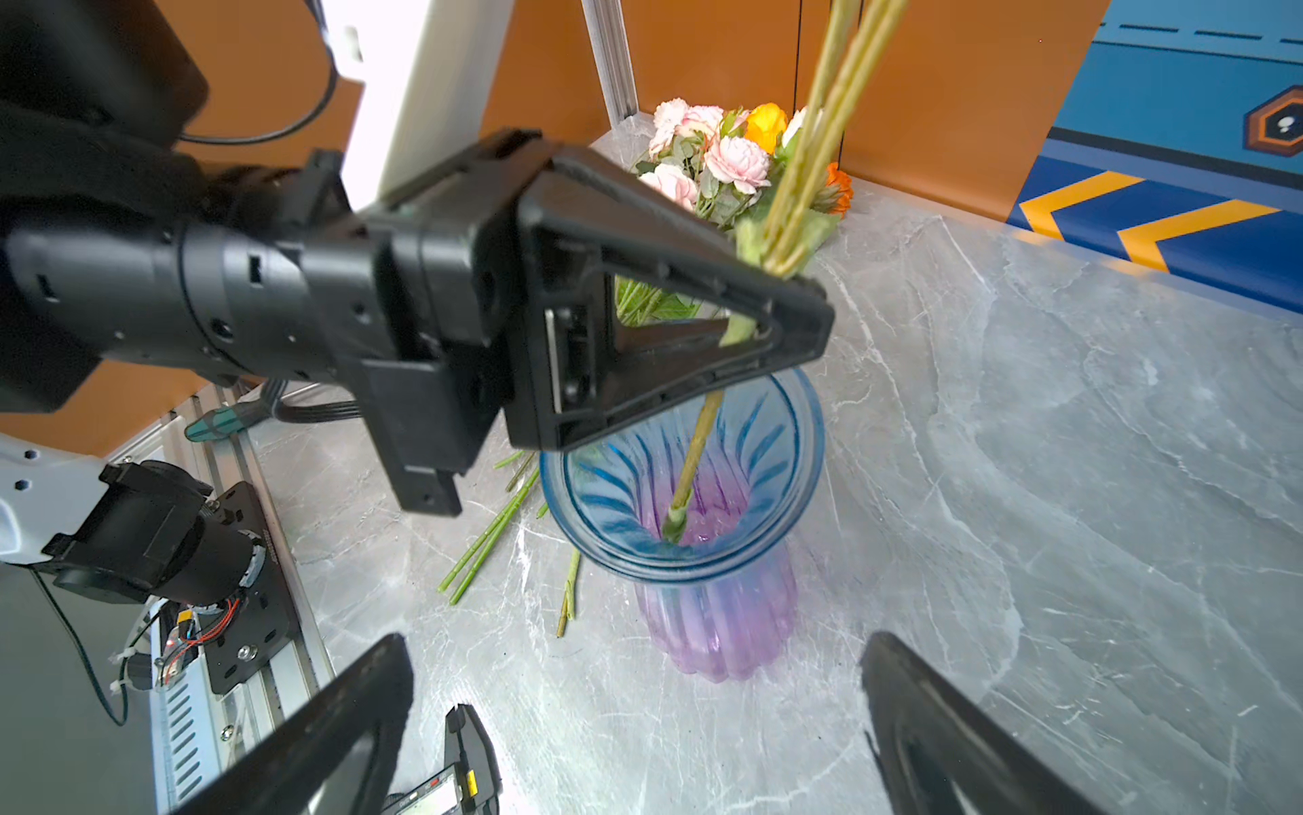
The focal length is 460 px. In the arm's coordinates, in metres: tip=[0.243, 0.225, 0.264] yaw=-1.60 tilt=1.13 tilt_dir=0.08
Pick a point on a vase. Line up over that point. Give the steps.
Vase: pixel (744, 562)
Spot straight below the gripper: (714, 727)
Gap right in the picture: about 0.027 m
Gap up in the picture: about 0.028 m
Picture right, in the arm's axes = (cos(yaw), sin(yaw)) = (cos(-1.60), sin(-1.60)) = (-0.029, -1.000)
Picture up, in the arm's axes = (-sin(yaw), cos(yaw)) = (1.000, -0.029)
Move = gap right * picture right + gap up * picture up = 0.027 * (-0.029, -1.000) + 0.028 * (1.000, -0.029) = (0.027, -0.028) m
Target = tip + move = (0.243, 0.225) + (0.027, -0.028) = (0.270, 0.197) m
Length of the move = sqrt(0.027^2 + (-0.028)^2) = 0.039 m
Lined up to begin with (within 0.02 m)? 0.039 >= 0.02, so no
